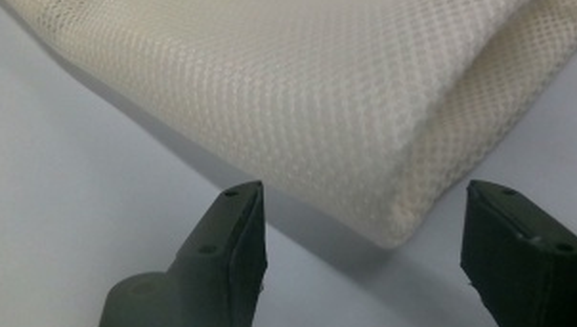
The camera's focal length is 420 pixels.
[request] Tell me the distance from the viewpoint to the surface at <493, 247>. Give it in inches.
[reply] 3.1 inches
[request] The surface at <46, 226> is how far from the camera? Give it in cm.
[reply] 16.7 centimetres
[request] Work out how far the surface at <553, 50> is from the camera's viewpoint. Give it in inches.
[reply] 6.5 inches
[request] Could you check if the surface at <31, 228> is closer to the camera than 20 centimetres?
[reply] yes
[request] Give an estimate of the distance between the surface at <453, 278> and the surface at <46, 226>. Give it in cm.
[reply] 15.1 centimetres
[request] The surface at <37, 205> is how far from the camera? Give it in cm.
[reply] 17.4 centimetres
